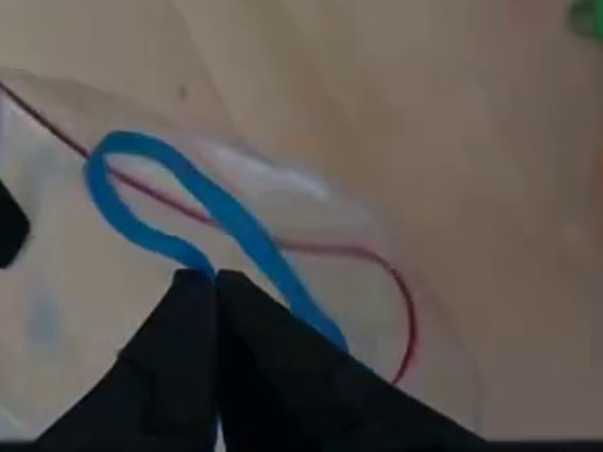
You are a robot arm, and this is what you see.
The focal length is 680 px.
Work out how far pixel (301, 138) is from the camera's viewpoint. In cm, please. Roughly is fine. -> 28 cm
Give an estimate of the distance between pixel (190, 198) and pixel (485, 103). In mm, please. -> 124 mm
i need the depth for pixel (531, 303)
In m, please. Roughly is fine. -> 0.25 m
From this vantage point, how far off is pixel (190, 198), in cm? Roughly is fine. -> 30 cm
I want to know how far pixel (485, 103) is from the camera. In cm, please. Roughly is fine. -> 25 cm
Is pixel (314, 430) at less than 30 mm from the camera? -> no
